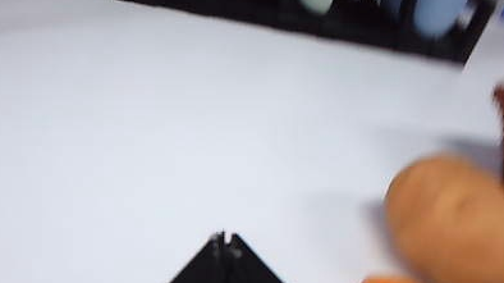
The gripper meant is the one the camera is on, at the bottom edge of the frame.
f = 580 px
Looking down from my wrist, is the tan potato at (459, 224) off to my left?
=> No
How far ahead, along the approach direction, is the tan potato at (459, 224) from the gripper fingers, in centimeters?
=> About 15.3 centimeters.
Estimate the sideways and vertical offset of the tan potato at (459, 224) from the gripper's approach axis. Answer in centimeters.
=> Right 11.6 centimeters; down 7.3 centimeters.
